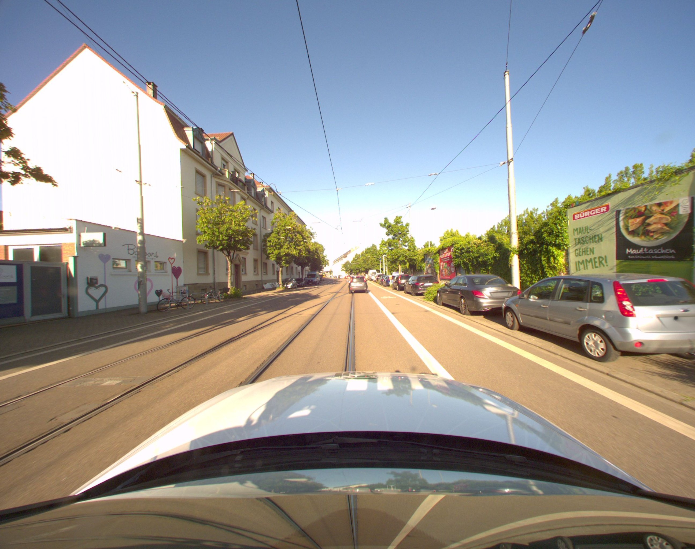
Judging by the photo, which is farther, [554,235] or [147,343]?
[554,235]

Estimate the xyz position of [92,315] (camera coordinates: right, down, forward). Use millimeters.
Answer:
(-11908, 1924, 11940)

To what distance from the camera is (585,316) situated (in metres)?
4.62

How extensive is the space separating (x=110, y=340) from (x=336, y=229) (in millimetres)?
17072

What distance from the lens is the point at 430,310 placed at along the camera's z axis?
34.7ft

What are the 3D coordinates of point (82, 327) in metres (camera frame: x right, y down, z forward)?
(-9.72, 1.95, 9.36)

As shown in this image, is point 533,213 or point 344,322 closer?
point 344,322

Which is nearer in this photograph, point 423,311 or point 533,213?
point 423,311

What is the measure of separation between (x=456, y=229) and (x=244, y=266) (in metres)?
66.5

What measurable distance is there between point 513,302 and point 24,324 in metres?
17.1

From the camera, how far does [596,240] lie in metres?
8.32

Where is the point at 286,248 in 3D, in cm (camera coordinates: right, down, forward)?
(-812, -299, 3207)

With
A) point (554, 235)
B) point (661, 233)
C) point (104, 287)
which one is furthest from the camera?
point (104, 287)

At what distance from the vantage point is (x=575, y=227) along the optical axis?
902 centimetres

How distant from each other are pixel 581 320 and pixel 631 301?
0.77 meters

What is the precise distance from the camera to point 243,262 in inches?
1122

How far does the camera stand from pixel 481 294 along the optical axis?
8505 mm

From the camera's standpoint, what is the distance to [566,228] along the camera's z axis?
9.30m

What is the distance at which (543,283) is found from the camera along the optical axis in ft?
19.2

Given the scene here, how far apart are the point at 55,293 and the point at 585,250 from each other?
66.4ft

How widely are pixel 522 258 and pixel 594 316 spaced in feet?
27.0

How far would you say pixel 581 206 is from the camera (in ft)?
28.7

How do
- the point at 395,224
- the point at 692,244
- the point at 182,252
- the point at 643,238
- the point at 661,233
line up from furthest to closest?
the point at 395,224
the point at 182,252
the point at 643,238
the point at 661,233
the point at 692,244
